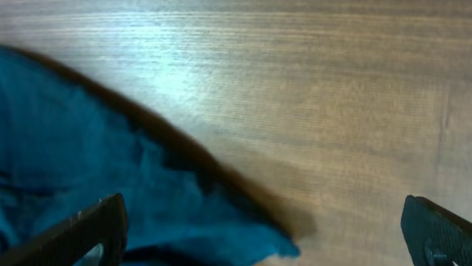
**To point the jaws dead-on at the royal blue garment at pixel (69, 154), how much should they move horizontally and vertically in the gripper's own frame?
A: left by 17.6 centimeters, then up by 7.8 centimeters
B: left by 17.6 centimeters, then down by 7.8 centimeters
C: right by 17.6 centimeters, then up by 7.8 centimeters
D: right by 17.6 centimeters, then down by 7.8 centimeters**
B

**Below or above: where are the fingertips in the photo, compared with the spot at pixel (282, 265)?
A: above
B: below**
A

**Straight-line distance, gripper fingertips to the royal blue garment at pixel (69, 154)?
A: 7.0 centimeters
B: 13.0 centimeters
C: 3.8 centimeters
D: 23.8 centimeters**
D

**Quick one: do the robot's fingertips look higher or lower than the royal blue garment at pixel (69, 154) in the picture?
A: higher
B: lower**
B

